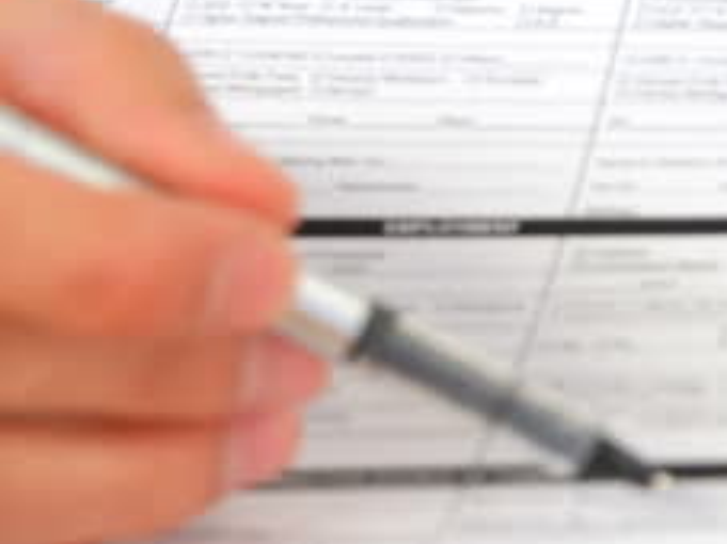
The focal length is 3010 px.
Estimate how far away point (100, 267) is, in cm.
37.3
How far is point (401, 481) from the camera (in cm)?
40.9
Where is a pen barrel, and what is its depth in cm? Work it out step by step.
Location: (472, 385)
Endpoints: (366, 328), (590, 452)
Span in pixels = √((590 - 366)² + (452 - 328)²) = 256 px
Real span ≈ 3.4 cm
Depth = focal length × real span / span in pixels = 3010 × 3.4 / 256 = 40.0 cm
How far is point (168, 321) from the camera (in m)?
0.38
